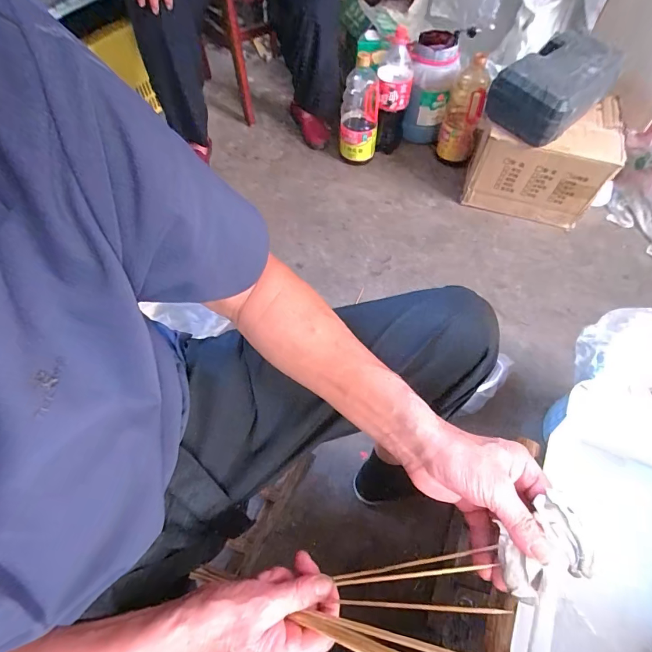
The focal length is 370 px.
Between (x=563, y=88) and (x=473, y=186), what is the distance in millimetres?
276

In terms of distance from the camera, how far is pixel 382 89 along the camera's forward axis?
1.049 meters

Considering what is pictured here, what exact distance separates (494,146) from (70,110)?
993mm

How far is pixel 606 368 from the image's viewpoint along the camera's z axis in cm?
55.2

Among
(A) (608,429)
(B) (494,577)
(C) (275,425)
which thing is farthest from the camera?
(A) (608,429)

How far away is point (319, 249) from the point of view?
1.041 m

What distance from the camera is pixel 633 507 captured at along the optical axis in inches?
17.86

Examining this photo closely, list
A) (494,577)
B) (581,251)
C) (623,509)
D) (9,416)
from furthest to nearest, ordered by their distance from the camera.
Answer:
(581,251) → (623,509) → (494,577) → (9,416)

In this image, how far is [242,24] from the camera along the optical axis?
119.7cm

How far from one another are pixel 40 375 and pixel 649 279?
127.9 cm

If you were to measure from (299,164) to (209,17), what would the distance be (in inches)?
17.94

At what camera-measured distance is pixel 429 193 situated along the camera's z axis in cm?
112.3

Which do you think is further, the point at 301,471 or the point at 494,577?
the point at 301,471

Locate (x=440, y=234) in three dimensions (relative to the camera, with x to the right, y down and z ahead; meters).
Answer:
(0.327, -0.252, 1.047)

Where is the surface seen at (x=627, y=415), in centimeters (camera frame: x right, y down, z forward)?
(46.2, 13.8, 53.3)

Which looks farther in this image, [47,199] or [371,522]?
[371,522]

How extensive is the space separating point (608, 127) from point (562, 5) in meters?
0.449

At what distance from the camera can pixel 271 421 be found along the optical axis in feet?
1.282

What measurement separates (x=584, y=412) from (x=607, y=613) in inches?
9.81

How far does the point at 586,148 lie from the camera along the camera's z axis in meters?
0.887

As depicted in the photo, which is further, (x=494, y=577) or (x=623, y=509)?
(x=623, y=509)

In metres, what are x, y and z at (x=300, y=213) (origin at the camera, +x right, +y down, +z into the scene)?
(-0.071, -0.327, 1.130)

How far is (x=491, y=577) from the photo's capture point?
0.884ft
